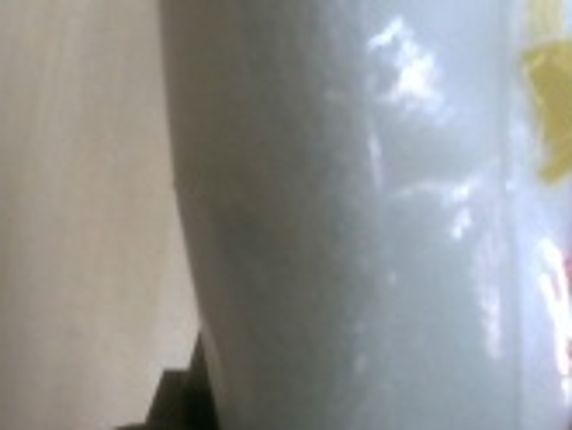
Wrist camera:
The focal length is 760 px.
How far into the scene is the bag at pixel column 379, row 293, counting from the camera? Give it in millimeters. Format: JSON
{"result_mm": 61}
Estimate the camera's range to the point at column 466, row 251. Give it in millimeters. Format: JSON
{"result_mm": 62}
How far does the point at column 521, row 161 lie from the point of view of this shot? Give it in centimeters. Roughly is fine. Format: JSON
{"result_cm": 6}
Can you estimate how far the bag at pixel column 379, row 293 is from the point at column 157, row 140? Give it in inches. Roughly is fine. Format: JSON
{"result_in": 7}
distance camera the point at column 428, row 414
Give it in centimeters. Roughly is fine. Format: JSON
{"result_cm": 6}
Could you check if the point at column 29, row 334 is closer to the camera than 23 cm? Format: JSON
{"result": true}
